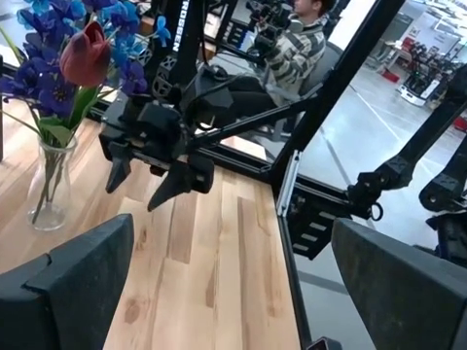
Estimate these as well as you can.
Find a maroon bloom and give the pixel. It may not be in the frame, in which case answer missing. (86, 53)
